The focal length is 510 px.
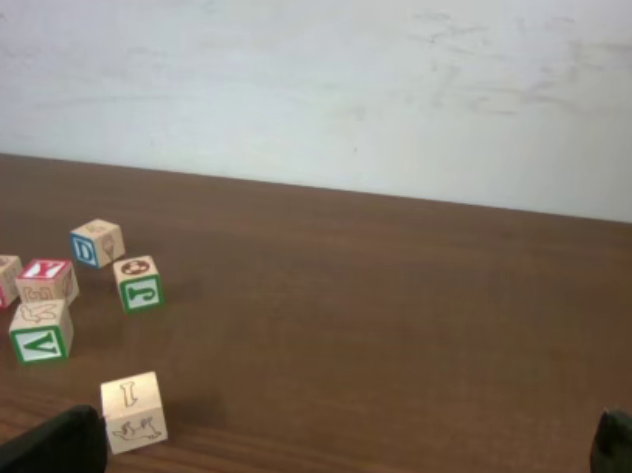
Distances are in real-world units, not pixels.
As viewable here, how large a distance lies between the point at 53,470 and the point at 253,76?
1.890 ft

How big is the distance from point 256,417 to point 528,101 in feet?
1.493

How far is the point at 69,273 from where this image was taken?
41.4cm

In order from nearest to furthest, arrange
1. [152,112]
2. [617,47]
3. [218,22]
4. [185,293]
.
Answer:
[185,293]
[617,47]
[218,22]
[152,112]

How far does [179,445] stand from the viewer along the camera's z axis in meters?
0.298

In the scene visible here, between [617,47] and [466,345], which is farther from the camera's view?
[617,47]

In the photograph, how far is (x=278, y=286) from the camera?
1.480ft

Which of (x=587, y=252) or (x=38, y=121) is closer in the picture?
(x=587, y=252)

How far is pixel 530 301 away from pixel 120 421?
34.3cm

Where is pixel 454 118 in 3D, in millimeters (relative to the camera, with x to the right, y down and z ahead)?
(162, -138, 584)

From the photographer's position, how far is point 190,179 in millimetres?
662

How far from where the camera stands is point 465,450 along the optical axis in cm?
29.7

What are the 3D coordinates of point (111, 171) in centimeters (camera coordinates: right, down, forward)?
(-26.8, -8.5, 67.9)

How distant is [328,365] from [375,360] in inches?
1.38

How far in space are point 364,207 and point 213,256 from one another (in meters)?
0.202

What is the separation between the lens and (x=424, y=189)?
0.632 meters

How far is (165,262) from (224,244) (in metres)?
0.062

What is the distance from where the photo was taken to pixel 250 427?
0.310m

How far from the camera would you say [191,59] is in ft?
2.015

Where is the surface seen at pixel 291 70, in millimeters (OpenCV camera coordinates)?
(-28, -194, 596)

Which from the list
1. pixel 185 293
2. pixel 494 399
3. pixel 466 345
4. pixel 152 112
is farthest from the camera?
pixel 152 112

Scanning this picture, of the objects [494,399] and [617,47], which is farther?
[617,47]

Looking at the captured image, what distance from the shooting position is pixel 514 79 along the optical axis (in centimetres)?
55.2
